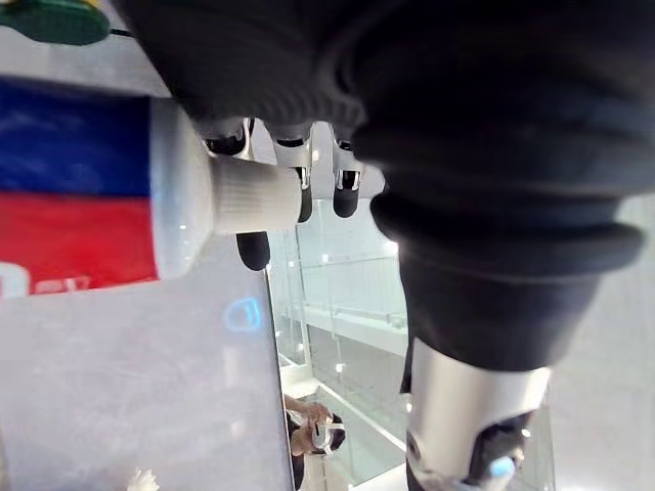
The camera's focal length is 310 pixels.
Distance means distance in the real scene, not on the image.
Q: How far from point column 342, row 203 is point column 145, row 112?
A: 13.4 centimeters
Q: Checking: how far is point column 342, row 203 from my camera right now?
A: 19.7 centimeters
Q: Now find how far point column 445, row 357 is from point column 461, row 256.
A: 3.1 centimeters
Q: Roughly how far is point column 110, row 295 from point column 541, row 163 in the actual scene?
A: 39.6 centimeters
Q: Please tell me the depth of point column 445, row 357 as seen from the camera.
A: 8.1 centimeters
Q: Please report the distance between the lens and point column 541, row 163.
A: 5.4 centimeters
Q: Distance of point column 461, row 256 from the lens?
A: 6.5 centimeters
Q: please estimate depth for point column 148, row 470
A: 34.6 centimeters
